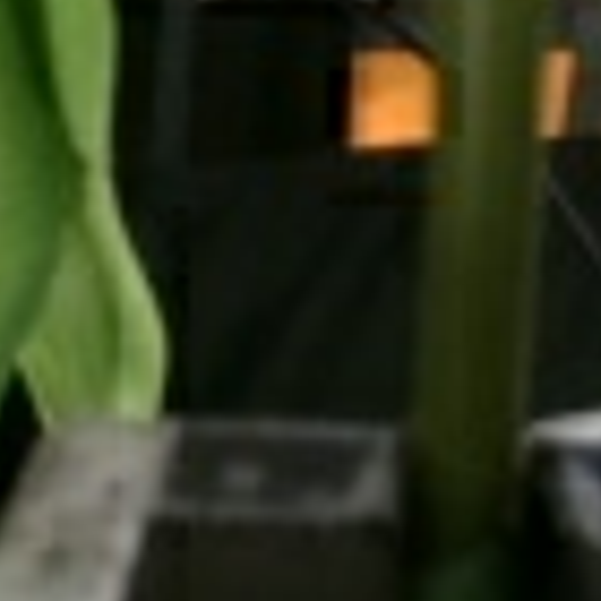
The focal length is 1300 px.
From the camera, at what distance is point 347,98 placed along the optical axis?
7.390 feet

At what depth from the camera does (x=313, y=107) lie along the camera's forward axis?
2197 millimetres

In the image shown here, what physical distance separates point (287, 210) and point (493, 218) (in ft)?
3.49

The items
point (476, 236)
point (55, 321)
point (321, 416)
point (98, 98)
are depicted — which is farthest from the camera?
point (321, 416)

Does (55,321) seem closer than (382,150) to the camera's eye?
Yes

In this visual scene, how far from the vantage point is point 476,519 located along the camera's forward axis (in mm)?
73

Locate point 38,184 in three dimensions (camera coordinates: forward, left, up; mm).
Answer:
(96, 19, 8)

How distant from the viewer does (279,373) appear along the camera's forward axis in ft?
3.56

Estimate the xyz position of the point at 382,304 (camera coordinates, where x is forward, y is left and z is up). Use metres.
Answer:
(1.092, -0.069, -0.004)

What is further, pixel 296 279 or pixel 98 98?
pixel 296 279

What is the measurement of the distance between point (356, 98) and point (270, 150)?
19.7 cm

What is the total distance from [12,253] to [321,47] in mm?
2169

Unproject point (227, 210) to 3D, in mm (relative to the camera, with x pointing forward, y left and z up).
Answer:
(1142, 63, 78)

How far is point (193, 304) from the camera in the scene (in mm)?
1117

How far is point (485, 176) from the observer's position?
72mm

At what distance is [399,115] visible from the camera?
2.27 metres

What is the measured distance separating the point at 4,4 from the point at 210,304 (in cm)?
102.3

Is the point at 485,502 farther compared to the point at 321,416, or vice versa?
the point at 321,416

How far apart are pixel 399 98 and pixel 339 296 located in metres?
1.23

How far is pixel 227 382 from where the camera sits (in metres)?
1.09

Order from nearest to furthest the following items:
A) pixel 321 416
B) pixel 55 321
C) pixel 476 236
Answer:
1. pixel 476 236
2. pixel 55 321
3. pixel 321 416

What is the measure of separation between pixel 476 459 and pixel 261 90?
215.5 centimetres

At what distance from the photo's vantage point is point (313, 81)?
220.6 centimetres
